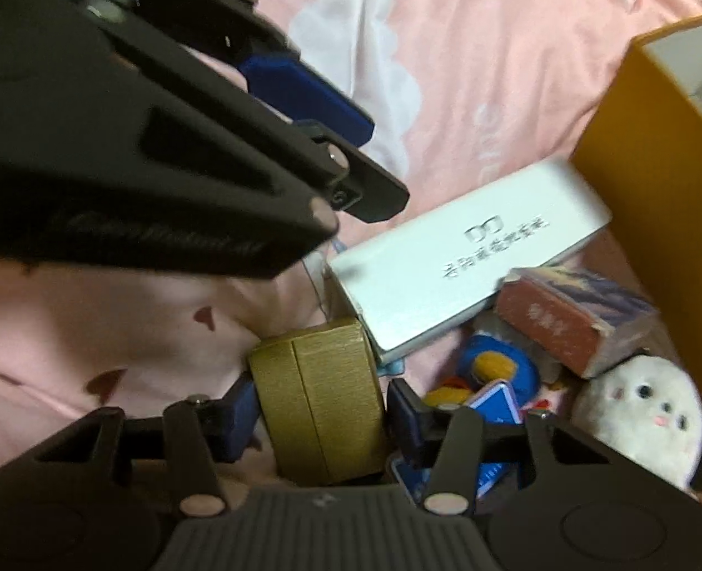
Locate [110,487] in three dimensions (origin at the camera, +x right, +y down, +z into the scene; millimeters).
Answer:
(-39, 33, 54)

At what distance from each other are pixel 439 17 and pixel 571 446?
0.297 m

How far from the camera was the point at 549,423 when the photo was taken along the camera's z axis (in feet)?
0.273

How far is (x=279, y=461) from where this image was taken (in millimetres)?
126

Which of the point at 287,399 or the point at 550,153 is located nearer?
the point at 287,399

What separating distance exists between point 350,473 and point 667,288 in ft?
0.658

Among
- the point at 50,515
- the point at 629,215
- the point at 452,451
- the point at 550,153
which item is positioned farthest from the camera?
the point at 550,153

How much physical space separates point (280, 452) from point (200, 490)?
0.230ft

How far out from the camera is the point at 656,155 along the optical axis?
157mm

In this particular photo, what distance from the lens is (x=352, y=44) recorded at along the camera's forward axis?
255 mm

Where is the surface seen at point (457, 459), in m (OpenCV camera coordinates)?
(0.020, 0.033, 0.072)

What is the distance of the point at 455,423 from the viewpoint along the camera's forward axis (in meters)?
0.089

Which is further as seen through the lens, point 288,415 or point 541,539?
point 288,415

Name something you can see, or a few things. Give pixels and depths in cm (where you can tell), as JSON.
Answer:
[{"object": "red-brown book-like box", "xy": [570, 323]}, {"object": "small gold box", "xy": [320, 407], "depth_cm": 12.9}, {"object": "white plush", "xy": [638, 412]}]

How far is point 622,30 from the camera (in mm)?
287

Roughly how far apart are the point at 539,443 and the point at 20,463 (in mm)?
101

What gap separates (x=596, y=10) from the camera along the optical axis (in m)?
0.294

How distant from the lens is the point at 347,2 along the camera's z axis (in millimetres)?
252
